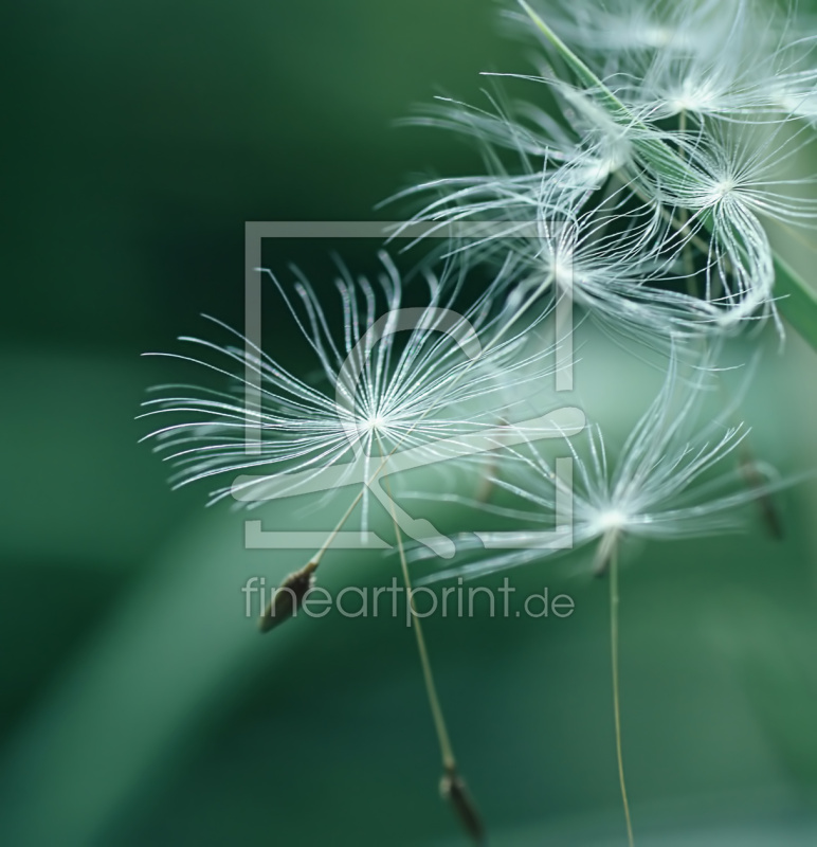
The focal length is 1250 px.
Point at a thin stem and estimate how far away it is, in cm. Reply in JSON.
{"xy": [422, 644], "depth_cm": 3.6}
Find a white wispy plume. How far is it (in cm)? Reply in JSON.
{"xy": [352, 390], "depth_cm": 4.7}
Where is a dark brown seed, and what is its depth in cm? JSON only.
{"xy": [762, 498], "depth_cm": 4.5}
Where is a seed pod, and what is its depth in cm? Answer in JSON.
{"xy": [288, 597], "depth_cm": 4.0}
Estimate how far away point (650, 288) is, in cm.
4.3
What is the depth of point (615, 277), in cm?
4.4
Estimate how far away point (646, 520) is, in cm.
4.4
